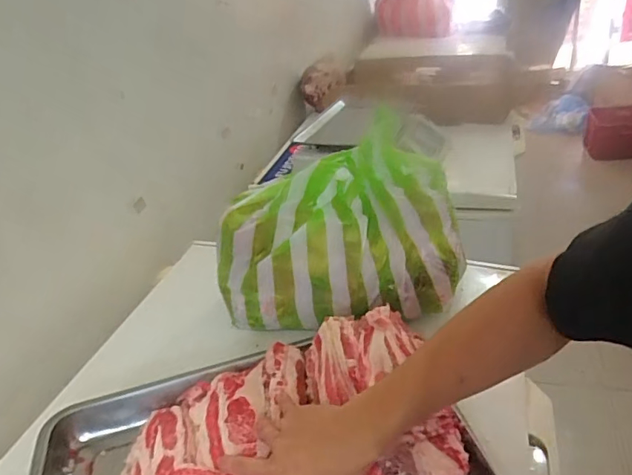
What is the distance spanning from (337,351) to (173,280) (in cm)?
44.5

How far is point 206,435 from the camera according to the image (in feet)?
1.996

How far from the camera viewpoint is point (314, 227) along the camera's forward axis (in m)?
0.752

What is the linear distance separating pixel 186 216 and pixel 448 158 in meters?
0.674

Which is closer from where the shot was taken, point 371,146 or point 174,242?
point 371,146

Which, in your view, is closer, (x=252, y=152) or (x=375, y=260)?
(x=375, y=260)

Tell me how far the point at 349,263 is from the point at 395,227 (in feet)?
0.297

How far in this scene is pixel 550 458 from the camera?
0.603m

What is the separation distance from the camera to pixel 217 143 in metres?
1.286

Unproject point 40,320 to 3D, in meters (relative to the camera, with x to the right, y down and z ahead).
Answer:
(-0.433, 0.131, 0.830)

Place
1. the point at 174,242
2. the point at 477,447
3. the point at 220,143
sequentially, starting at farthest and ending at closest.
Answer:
1. the point at 220,143
2. the point at 174,242
3. the point at 477,447

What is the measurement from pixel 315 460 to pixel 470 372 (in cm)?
17.2

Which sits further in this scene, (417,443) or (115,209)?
(115,209)

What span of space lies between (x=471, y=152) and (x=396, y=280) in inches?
28.26

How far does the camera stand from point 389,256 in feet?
2.434

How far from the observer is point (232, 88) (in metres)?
1.265

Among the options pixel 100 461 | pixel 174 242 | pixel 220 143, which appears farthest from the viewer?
pixel 220 143

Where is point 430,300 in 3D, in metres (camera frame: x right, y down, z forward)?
(0.170, 0.093, 0.742)

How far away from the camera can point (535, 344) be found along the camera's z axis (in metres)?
0.503

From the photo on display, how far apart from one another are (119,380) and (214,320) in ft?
0.572

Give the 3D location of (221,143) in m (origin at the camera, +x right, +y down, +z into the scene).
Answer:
(-0.236, -0.237, 1.297)

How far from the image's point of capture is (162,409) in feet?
2.249

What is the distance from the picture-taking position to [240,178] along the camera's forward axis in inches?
54.13
